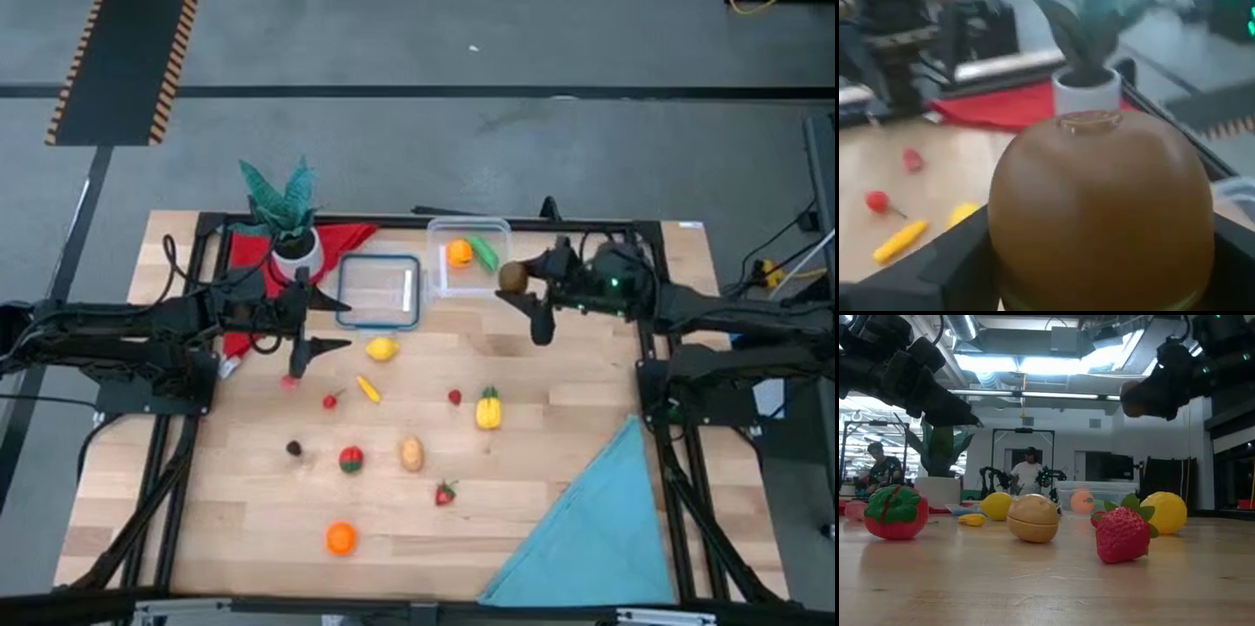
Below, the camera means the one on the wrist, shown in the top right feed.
<question>what is distance of the brown round fruit near [1102, 227] to the camera
Round it.</question>
<answer>0.07 meters.</answer>
